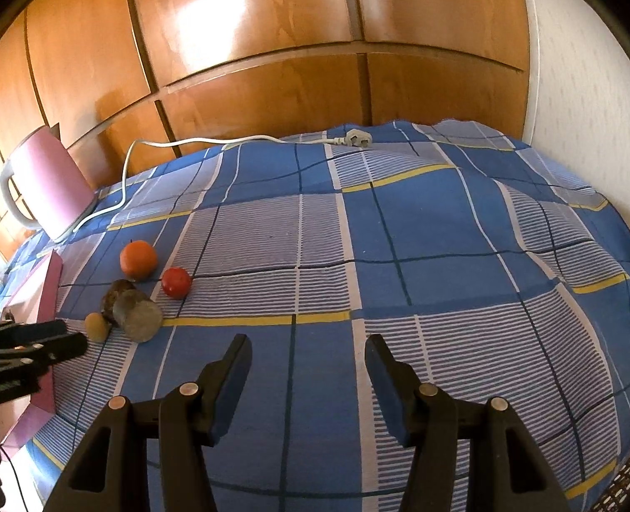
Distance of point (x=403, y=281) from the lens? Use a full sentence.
Measured from the camera, point (x=403, y=281) is 17.5 cm away.
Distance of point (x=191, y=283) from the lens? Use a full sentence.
Measured from the camera, point (x=191, y=283) is 19.1 cm away.
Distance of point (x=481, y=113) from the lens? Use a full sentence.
Measured from the camera, point (x=481, y=113) is 38.7 cm away.
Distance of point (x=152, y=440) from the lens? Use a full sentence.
Measured from the camera, point (x=152, y=440) is 10.2 cm away.
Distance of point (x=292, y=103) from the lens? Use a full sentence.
Measured from the camera, point (x=292, y=103) is 40.4 cm away.
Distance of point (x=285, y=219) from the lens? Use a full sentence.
Measured from the camera, point (x=285, y=219) is 24.5 cm away.
